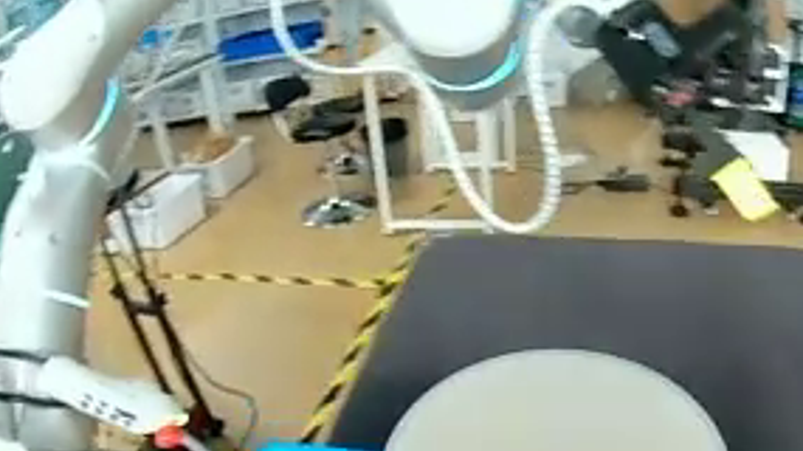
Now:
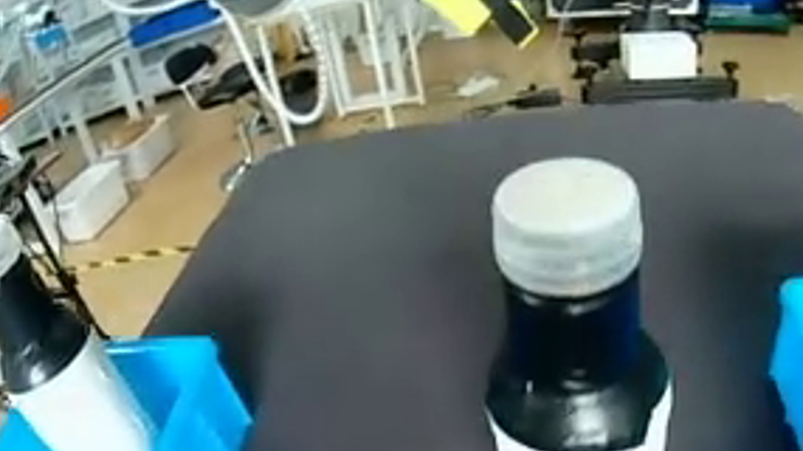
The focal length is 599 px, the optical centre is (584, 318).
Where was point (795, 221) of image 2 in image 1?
out of view
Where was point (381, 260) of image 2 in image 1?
hidden
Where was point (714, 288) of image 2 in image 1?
out of view
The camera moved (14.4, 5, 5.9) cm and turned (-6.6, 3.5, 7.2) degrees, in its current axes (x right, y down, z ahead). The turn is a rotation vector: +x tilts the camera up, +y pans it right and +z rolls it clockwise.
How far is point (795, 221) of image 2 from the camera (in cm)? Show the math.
Same point in image 1: out of view, so can't triangulate
Depth ≈ 48.9 cm
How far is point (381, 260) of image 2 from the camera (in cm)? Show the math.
Same point in image 1: hidden, so can't triangulate
Depth ≈ 47.5 cm
